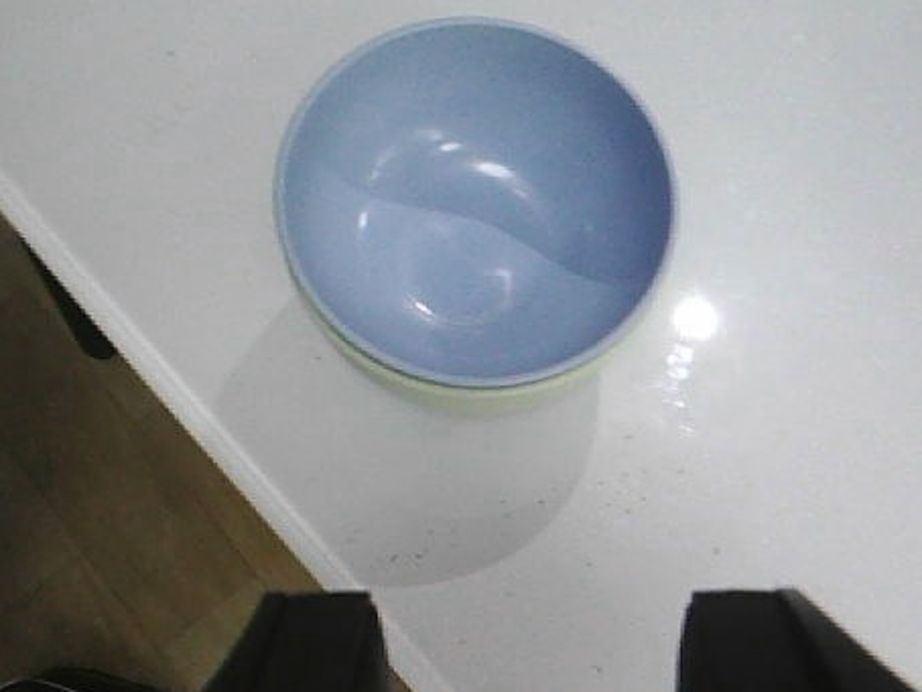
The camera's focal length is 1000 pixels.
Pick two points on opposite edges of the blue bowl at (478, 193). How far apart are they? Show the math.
Physical span ≈ 13.2 cm
Opposite edges: (277, 203), (671, 203)
Apparent span = 671 − 277 = 394 px
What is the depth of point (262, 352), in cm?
38.4
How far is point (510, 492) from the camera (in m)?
0.365
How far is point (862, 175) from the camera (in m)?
0.440
